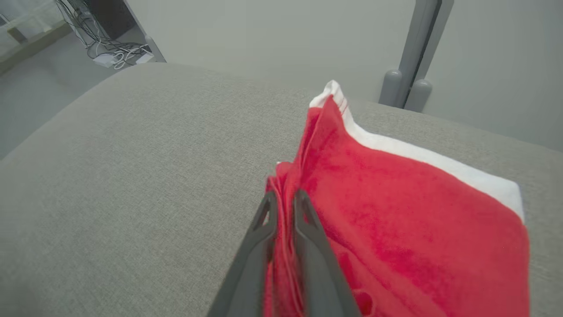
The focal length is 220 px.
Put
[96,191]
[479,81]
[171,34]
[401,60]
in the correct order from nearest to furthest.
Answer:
[96,191] < [479,81] < [401,60] < [171,34]

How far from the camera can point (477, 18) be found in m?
0.346

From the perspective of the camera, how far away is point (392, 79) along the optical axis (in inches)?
20.15

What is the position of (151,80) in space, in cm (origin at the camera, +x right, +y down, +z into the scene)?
(-23.9, -17.5, 39.3)

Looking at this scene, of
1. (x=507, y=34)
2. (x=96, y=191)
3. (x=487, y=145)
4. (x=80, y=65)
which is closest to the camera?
(x=487, y=145)

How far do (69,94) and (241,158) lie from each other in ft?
5.735

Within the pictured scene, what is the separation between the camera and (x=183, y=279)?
0.564 ft

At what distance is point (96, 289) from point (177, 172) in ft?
0.411

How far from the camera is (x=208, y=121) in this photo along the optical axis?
11.24 inches

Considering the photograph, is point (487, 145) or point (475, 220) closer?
point (475, 220)

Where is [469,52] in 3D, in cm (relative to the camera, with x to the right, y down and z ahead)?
(35.2, -23.1, 38.9)

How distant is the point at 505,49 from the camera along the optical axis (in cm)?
35.4

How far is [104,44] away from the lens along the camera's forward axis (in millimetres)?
1423

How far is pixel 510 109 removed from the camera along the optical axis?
416 millimetres

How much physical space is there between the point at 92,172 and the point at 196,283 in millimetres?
212

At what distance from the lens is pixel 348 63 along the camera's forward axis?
0.550 metres

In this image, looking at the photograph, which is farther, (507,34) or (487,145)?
(507,34)

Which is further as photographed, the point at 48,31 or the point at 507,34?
the point at 48,31

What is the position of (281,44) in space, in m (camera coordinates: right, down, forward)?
(0.001, -0.373, 0.609)

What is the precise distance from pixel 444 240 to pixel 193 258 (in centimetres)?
18.7

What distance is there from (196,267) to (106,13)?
1942 mm

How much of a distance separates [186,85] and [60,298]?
1.044 feet

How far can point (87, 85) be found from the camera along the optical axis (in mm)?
1297
